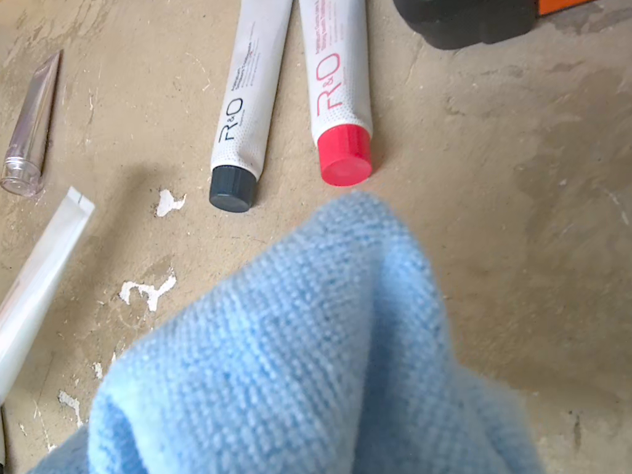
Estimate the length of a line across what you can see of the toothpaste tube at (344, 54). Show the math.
Real span: about 3.5 cm
Endpoints: (306, 56), (367, 53)
Span in pixels = sqrt((367 - 306)^2 + (56 - 53)^2) = 61 px
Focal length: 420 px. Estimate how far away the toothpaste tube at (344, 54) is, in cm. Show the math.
Depth = focal length * real span / span in pixels = 420 * 3.5 / 61 = 24.1 cm
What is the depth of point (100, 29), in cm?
43.7
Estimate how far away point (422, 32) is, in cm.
19.9
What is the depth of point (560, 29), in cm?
19.3
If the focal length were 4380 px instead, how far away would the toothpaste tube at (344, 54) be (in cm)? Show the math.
Depth = focal length * real span / span in pixels = 4380 * 3.5 / 61 = 251.3 cm
